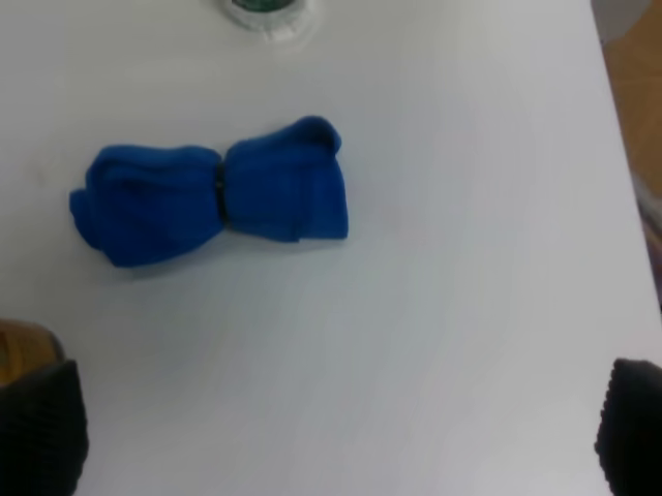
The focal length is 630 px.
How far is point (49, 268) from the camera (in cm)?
40.5
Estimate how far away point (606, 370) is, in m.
0.401
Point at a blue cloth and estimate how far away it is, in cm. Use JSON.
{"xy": [146, 209], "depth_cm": 35.6}
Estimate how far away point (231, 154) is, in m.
0.369
